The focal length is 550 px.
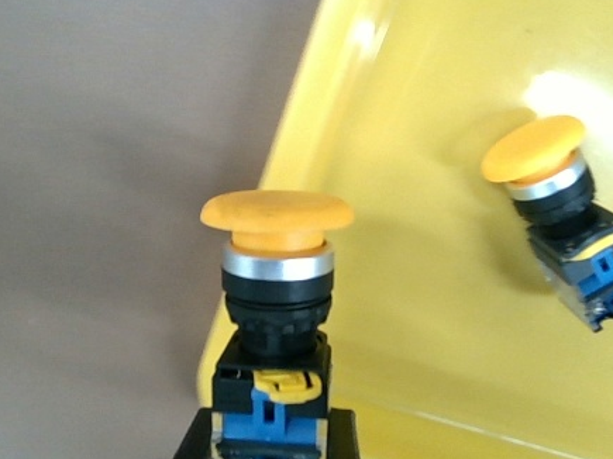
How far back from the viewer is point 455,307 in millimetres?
242

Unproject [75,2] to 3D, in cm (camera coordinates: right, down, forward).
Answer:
(-8.5, -8.4, 20.2)

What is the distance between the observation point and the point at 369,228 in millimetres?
230

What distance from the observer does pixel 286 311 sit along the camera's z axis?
130 millimetres

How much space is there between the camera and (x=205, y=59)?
20.9 centimetres

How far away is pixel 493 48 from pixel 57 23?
0.165m

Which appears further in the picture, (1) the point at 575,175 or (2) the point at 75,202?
(2) the point at 75,202

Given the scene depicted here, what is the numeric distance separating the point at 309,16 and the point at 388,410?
17.7 centimetres

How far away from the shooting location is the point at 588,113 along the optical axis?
21.8 cm

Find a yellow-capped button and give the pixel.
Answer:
(274,268)

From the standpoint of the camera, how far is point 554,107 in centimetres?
21.7

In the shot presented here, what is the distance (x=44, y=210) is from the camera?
0.225 metres

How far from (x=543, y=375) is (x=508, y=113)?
0.410ft

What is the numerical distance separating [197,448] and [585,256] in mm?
149

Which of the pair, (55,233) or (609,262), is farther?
(55,233)

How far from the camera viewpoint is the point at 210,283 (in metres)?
0.236

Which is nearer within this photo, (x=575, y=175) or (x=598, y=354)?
(x=575, y=175)

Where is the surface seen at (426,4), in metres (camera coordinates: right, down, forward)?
(0.045, -0.084, 0.204)
